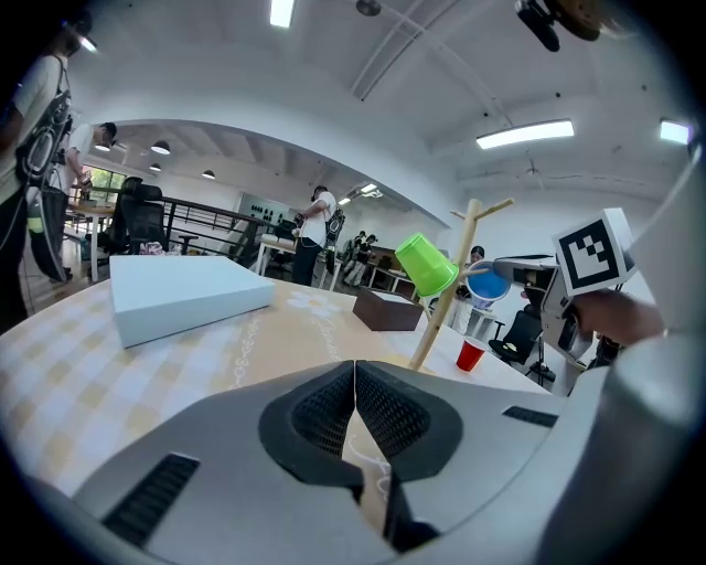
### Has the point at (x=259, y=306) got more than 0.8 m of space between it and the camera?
no

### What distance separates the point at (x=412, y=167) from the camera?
Roughly 2.70 m.

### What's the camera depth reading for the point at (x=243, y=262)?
2.32 m.

